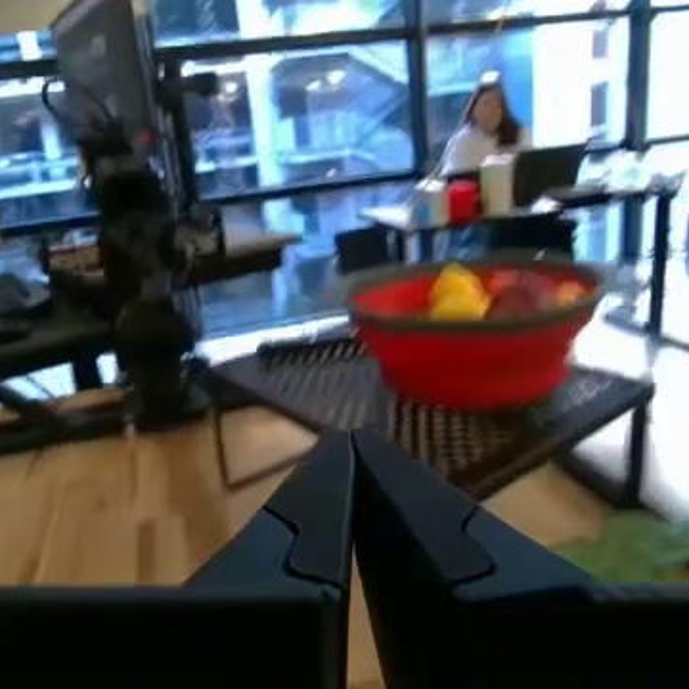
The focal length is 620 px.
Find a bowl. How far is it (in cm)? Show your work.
Position in the image: (464, 364)
Edge pixels: (367, 346), (588, 320)
Apparent size = sqrt((588 - 367)^2 + (346 - 320)^2) = 223 px
Real size ≈ 14.5 cm
Depth = focal length * real size / apparent size = 620 * 14.5 / 223 = 40.3 cm
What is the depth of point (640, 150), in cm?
411.3
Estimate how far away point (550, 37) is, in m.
3.814
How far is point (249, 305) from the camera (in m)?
3.840
